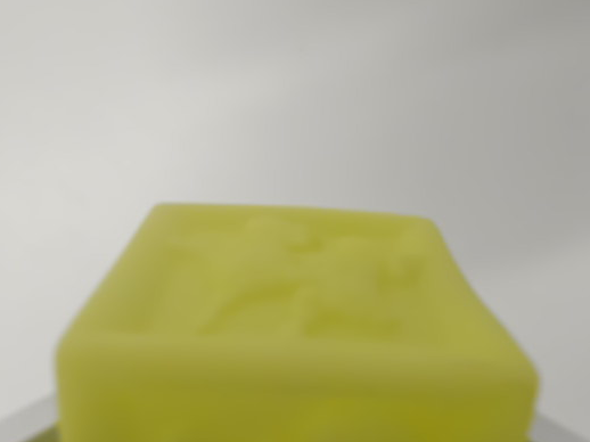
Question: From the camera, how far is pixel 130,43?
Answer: Its depth is about 12.3 inches.

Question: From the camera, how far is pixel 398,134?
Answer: Its depth is about 12.9 inches.

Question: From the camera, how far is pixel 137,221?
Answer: Its depth is about 13.6 inches.

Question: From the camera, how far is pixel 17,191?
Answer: Its depth is about 13.4 inches.

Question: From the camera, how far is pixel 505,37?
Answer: Its depth is about 12.2 inches.

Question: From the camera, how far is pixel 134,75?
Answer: Its depth is about 12.5 inches.

